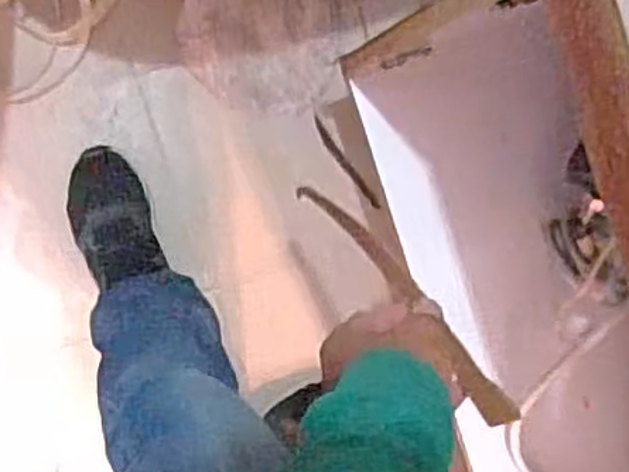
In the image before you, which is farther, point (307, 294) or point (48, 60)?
point (307, 294)

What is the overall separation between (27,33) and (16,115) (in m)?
0.10

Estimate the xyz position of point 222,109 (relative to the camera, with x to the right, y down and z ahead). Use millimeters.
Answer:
(-123, -166, 1145)

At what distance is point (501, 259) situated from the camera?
1000 mm

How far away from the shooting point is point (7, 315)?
3.665ft

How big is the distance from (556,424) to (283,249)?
1.349 ft

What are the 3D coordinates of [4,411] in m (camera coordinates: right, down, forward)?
(-0.423, 0.240, 1.128)

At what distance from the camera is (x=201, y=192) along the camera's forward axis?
1170 mm

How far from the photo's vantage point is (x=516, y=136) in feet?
3.14

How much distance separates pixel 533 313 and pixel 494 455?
0.18 m

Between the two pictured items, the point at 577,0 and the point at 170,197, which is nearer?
the point at 577,0

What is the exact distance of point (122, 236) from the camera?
1072 mm

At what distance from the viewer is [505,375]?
1.03m

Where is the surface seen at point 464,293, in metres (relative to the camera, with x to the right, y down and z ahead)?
(0.168, 0.067, 1.016)

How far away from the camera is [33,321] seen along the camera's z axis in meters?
1.13

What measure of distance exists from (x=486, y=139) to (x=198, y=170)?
1.284ft

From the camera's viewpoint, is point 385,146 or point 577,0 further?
point 385,146

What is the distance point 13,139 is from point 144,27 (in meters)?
0.22

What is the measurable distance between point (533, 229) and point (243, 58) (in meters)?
0.43

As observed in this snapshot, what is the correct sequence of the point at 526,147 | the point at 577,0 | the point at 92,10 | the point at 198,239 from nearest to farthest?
the point at 577,0
the point at 526,147
the point at 92,10
the point at 198,239

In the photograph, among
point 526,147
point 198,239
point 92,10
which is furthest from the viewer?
point 198,239

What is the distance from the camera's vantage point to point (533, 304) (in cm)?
100.0

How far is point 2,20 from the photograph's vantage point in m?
1.03
